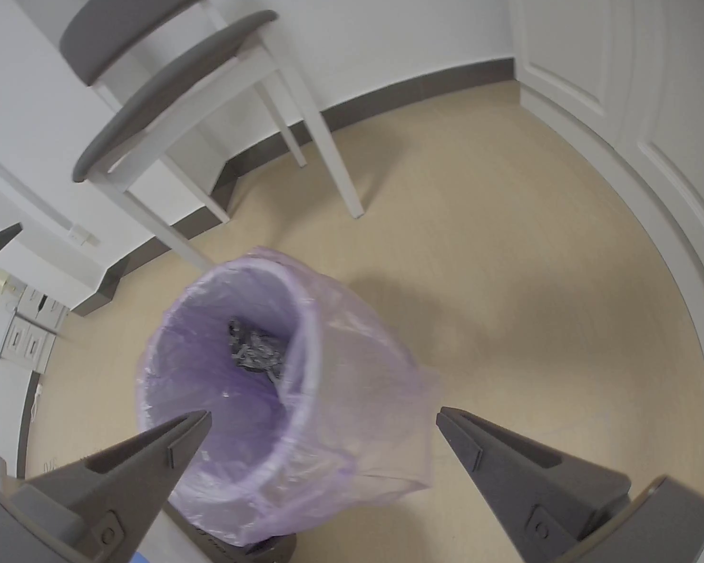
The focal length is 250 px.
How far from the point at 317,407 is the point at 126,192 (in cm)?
43.7

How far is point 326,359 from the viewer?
0.16m

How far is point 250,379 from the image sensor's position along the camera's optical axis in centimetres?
30.7

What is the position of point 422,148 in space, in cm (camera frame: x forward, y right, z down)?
(62.7, 20.0, -36.3)

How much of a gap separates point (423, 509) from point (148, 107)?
660 mm

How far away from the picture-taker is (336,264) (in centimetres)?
51.9

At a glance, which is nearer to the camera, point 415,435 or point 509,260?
point 415,435

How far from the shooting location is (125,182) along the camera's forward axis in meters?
0.27

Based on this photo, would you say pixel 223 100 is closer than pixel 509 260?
Yes

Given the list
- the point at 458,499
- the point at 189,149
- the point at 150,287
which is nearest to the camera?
the point at 458,499

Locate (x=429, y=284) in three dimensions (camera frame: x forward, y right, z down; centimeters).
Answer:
(42.6, 13.6, 0.5)

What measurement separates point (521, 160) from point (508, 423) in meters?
0.56

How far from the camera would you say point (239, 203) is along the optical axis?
0.81 m

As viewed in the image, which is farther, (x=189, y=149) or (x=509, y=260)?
(x=189, y=149)

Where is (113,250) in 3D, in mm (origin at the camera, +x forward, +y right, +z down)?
(808, -1077, -154)

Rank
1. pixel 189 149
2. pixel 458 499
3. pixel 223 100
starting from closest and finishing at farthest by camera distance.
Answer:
pixel 458 499 < pixel 223 100 < pixel 189 149

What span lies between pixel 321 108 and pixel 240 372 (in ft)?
2.90

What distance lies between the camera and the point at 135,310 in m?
0.75

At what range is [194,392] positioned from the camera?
239 millimetres

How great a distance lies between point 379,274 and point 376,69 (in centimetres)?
72.3

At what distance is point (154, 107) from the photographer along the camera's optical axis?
226 millimetres

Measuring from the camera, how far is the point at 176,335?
0.25 meters

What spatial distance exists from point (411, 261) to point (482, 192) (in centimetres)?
23.0
